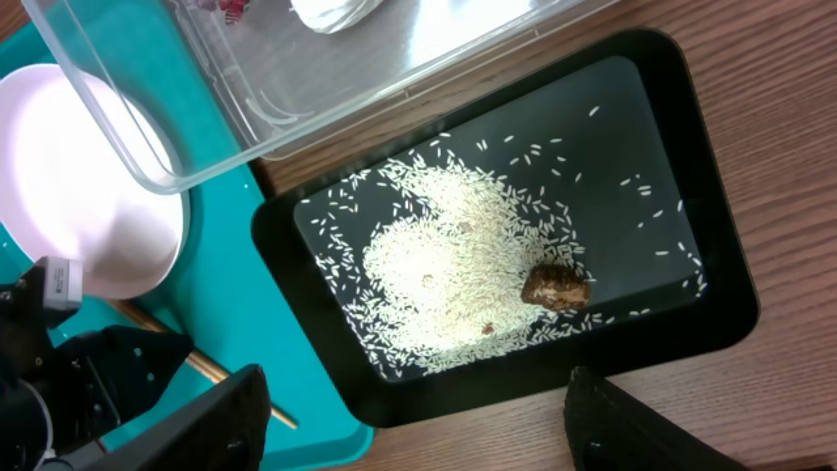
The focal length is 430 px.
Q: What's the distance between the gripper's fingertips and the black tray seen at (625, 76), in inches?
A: approximately 9.0 inches
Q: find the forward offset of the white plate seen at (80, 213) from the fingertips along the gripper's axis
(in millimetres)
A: approximately 258 millimetres
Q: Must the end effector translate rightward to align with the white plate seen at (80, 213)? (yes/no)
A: no
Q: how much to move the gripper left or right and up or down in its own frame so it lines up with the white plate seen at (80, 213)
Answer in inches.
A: 11.3 inches to the left, then 2.4 inches down
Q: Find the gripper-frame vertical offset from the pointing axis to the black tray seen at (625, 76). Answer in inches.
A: 2.1 inches up
